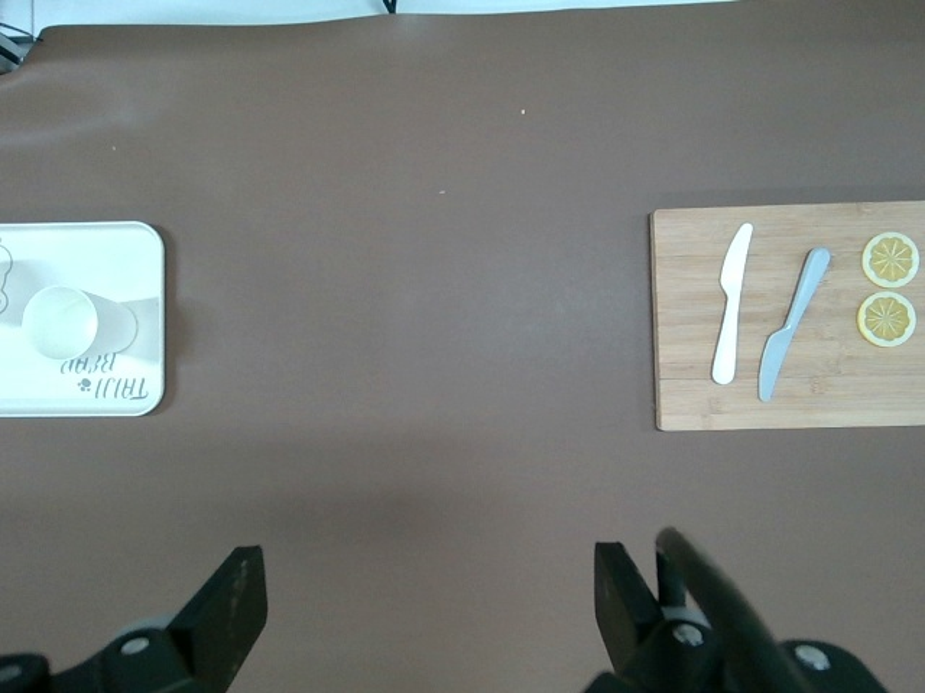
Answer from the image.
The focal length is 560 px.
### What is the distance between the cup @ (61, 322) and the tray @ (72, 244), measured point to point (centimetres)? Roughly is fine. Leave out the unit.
12

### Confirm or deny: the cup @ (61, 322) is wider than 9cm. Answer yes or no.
No.

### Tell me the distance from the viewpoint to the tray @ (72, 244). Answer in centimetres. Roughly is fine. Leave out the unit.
64

